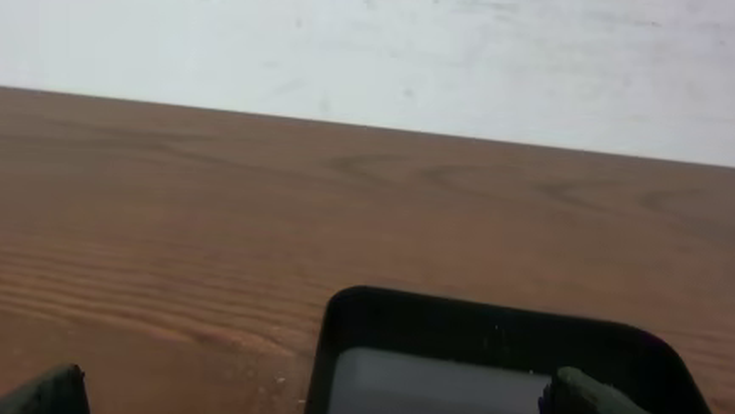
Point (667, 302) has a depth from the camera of 0.399 m.
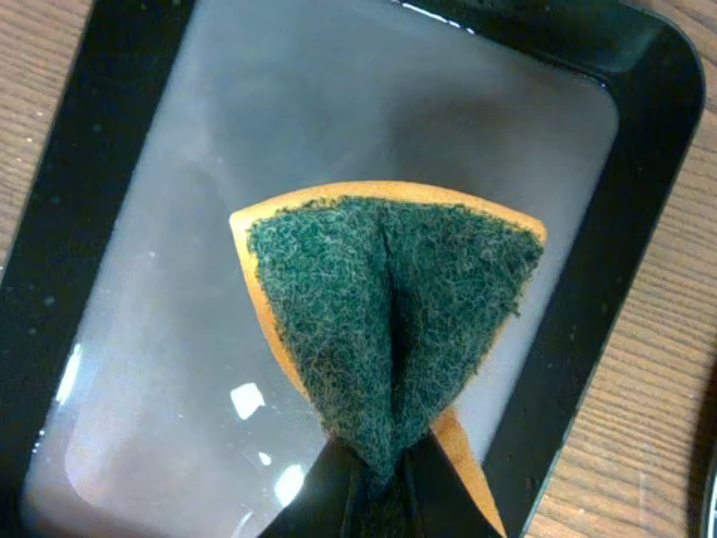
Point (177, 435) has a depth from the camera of 0.199 m.
